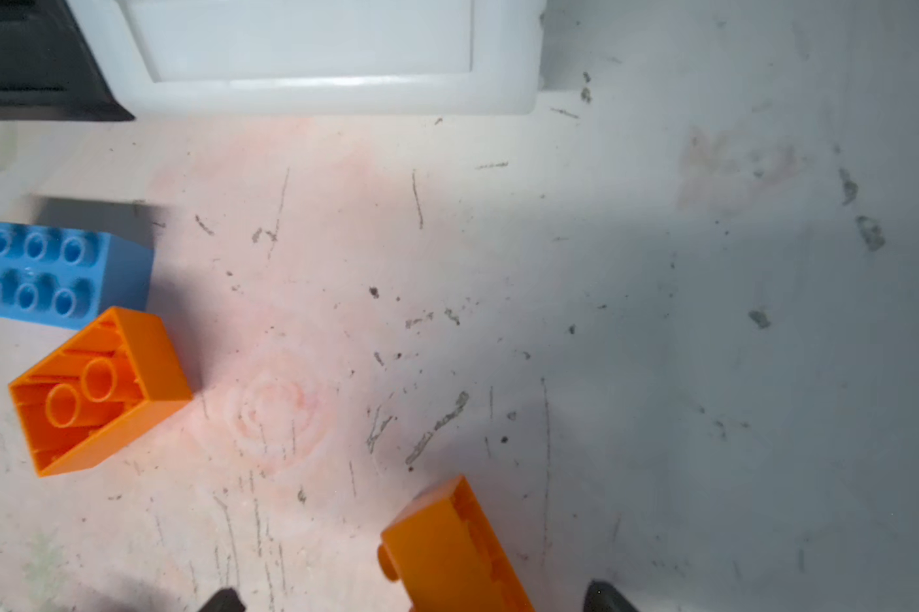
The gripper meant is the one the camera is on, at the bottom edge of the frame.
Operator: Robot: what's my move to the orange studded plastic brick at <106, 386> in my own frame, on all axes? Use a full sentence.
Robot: The move is 101 mm to the left, 12 mm up and 65 mm forward.
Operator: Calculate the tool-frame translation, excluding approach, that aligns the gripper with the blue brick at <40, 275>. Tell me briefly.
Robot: Go 131 mm to the left and 41 mm up.
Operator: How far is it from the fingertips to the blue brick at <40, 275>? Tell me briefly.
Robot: About 163 mm.
